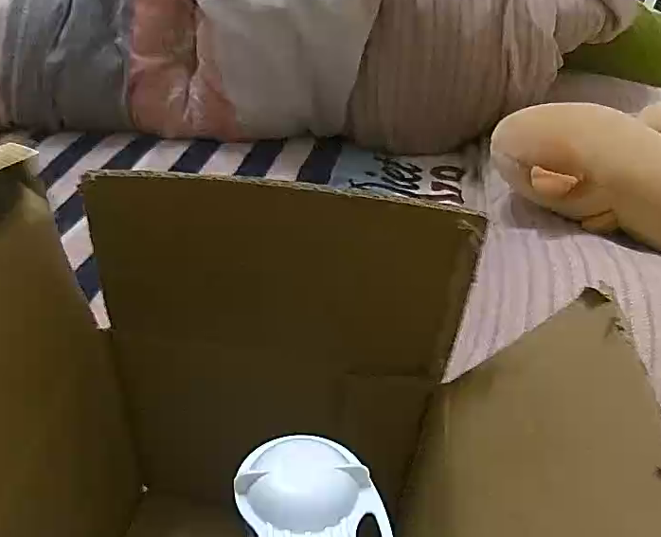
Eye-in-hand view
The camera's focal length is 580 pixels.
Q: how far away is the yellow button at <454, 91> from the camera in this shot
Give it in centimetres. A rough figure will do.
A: not in frame
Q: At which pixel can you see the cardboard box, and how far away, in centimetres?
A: <282, 303>, 20 cm
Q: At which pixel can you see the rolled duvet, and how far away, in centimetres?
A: <122, 27>, 57 cm
